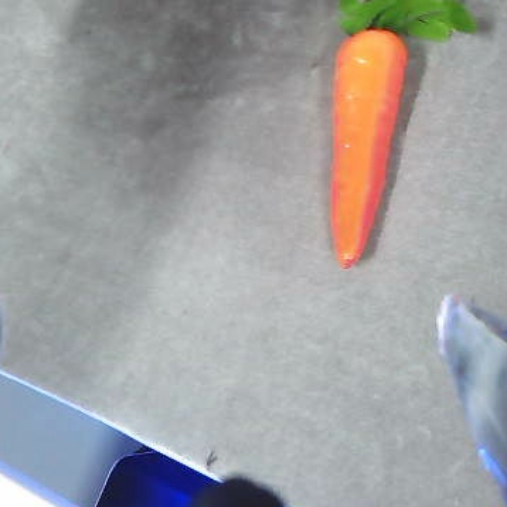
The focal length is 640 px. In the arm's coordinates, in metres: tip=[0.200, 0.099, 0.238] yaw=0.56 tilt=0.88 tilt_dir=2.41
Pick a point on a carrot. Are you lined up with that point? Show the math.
Carrot: pixel (367, 142)
Spot straight below the gripper: (363, 433)
Offset right in the picture: about 0.020 m
Offset up in the picture: about 0.152 m
Picture right, in the arm's axes = (cos(yaw), sin(yaw)) = (cos(0.56), sin(0.56)) = (0.847, 0.531)
Picture up, in the arm's axes = (-sin(yaw), cos(yaw)) = (-0.531, 0.847)
Move = offset right * picture right + offset up * picture up = 0.020 * (0.847, 0.531) + 0.152 * (-0.531, 0.847) = (-0.064, 0.139) m
Goal = tip + move = (0.200, 0.099) + (-0.064, 0.139) = (0.136, 0.238) m
Length of the move = sqrt((-0.064)^2 + 0.139^2) = 0.153 m
Lined up (within 0.02 m)? 0.153 >= 0.02, so no
